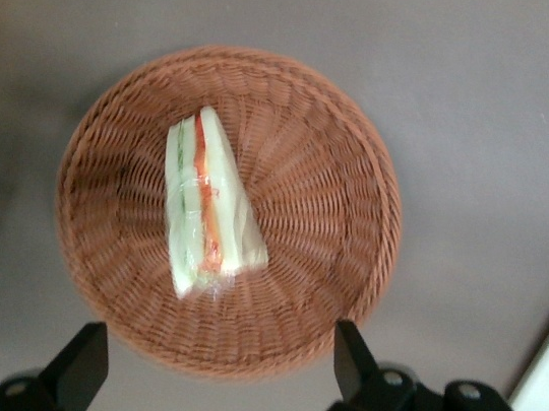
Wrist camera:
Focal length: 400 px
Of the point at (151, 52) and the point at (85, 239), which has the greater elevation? It's the point at (85, 239).
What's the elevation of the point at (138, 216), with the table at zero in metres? It's 0.018 m up.
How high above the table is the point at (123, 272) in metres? It's 0.029 m up.
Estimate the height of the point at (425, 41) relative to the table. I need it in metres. It's 0.000 m up.
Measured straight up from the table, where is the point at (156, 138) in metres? Its height is 0.016 m.
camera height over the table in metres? It's 0.369 m up.
